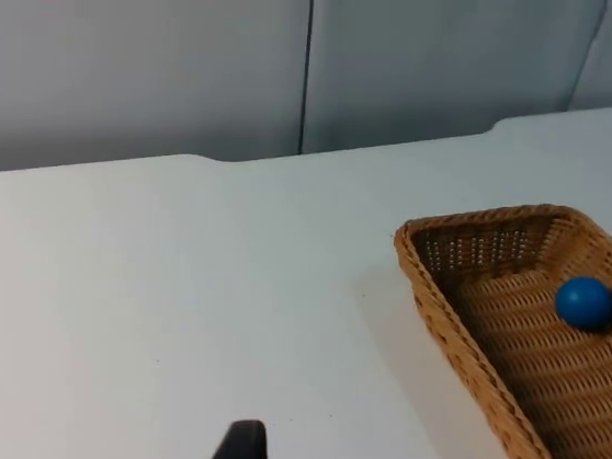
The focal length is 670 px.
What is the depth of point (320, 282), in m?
0.636
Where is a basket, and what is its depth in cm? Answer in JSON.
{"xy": [450, 319], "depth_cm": 51.3}
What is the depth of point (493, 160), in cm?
82.3
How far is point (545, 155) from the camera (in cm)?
83.8
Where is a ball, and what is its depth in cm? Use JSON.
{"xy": [586, 303], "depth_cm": 57.0}
